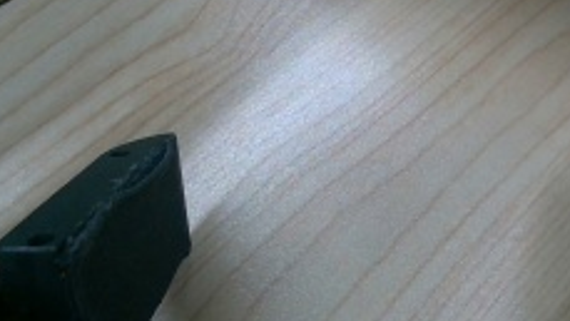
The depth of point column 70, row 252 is 0.065 metres.
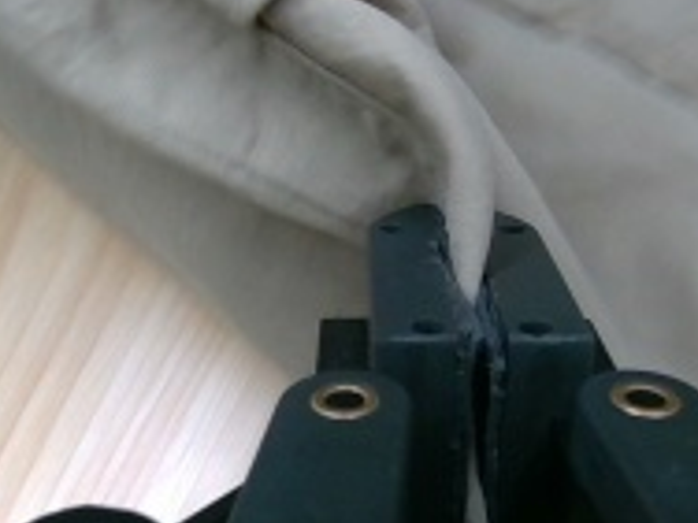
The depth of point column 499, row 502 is 0.084 metres.
